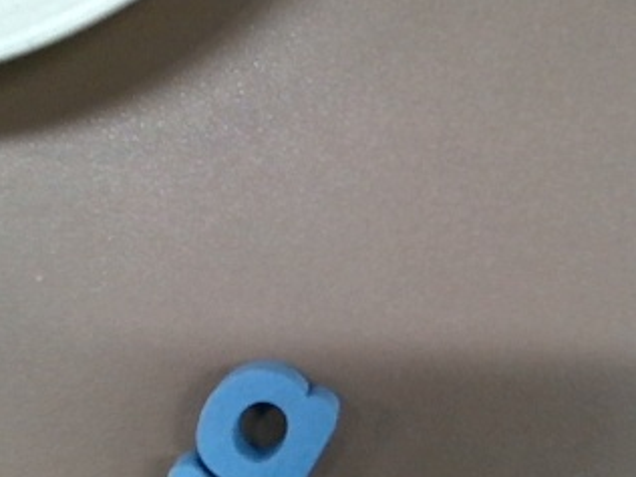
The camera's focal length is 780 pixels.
(1) What's the camera's distance to the spot at (x=119, y=113)?
(A) 55 millimetres
(B) 158 millimetres
(C) 33 millimetres
(D) 93 millimetres
Solution: B
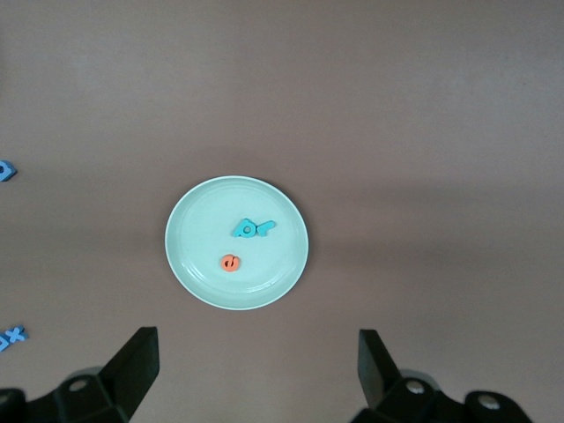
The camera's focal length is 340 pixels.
(2) What's the camera's distance to the spot at (x=478, y=163)?
(A) 464 millimetres
(B) 180 millimetres
(C) 289 millimetres
Solution: A
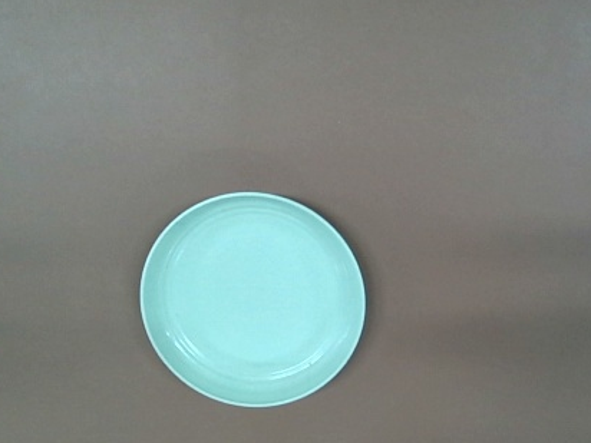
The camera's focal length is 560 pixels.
(3) What's the camera's distance to the spot at (x=178, y=207)?
(A) 861 millimetres
(B) 505 millimetres
(C) 1470 millimetres
(D) 2508 millimetres
Solution: B
